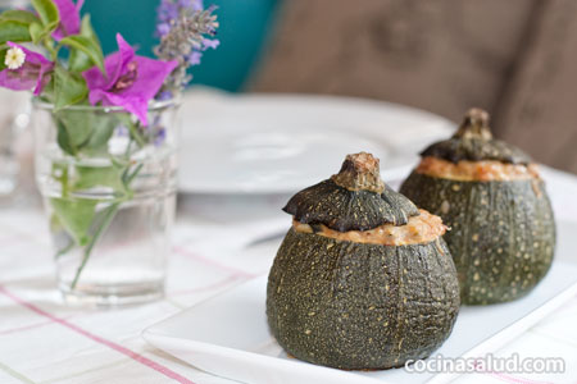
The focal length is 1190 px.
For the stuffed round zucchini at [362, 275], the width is 8.7 cm.
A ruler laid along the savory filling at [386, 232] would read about 7.0 cm.
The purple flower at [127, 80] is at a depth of 62.6 cm.
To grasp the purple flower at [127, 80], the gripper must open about 4.8 cm.
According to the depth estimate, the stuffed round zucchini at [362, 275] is 55.2 cm from the camera.
